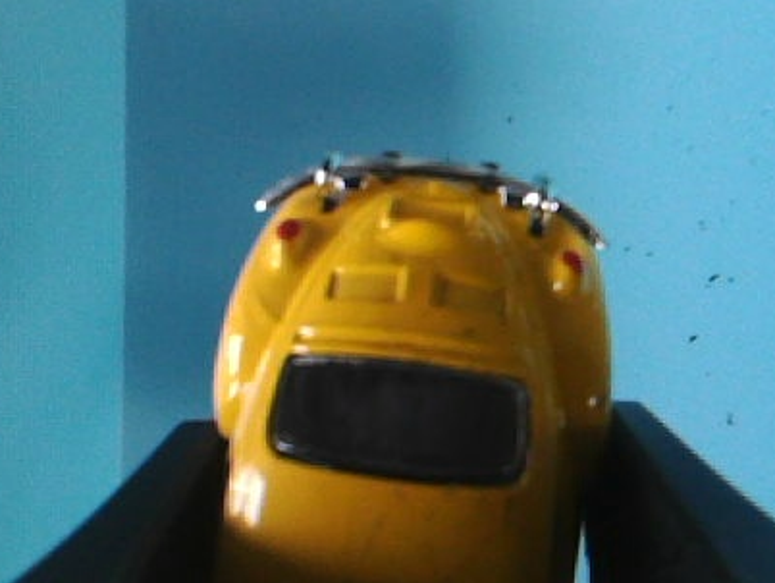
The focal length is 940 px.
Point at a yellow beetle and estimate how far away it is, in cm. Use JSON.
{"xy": [415, 352], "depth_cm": 9.2}
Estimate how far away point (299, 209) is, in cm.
10.5
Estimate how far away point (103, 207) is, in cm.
26.4
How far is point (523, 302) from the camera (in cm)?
9.9
